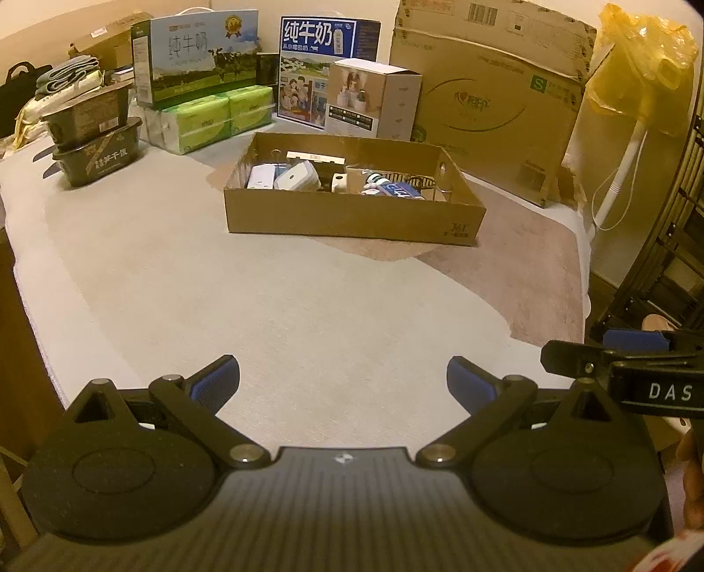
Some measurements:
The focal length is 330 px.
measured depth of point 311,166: 0.436 meters.
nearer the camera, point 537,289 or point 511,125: Point 537,289.
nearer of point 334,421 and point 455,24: Point 334,421.
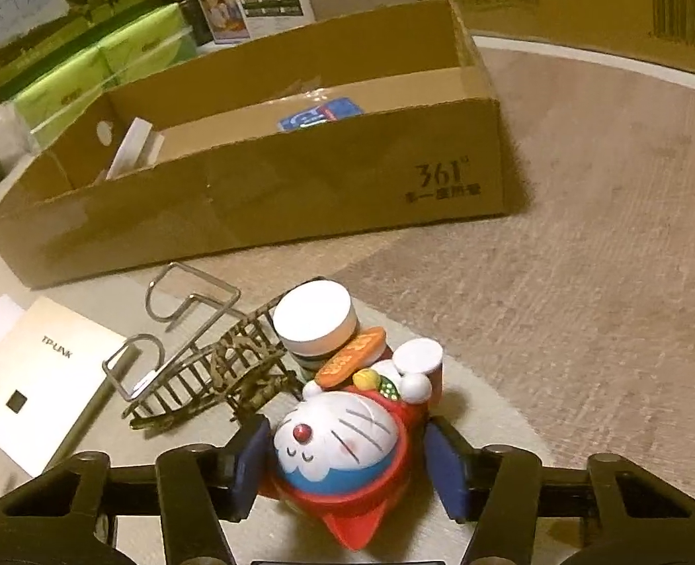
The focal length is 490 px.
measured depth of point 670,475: 0.130 meters.
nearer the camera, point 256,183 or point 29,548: Point 29,548.
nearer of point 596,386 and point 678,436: Point 678,436.
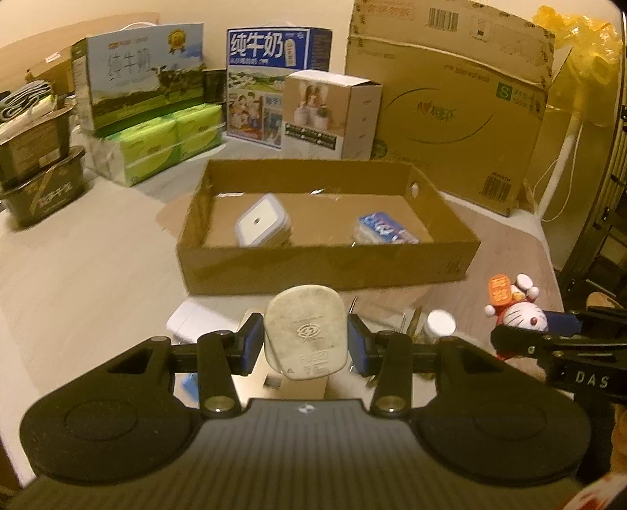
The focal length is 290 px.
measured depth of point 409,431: 0.050 meters.
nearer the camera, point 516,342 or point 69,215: Point 516,342.
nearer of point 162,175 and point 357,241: Point 357,241.
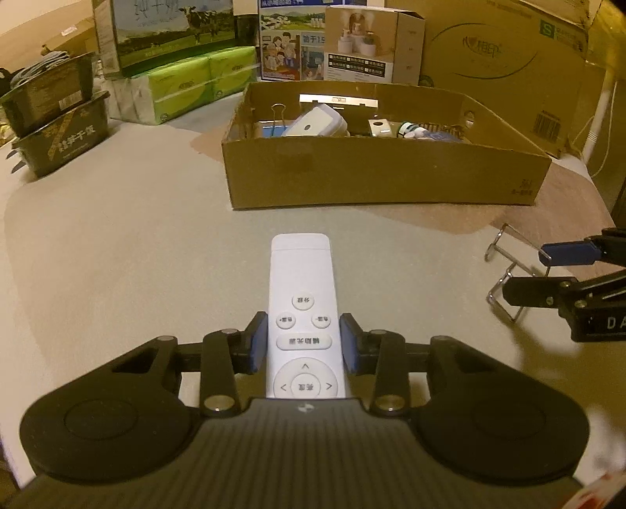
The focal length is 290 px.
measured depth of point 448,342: 0.088 meters.
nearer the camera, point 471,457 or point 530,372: Point 471,457.
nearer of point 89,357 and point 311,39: Point 89,357.
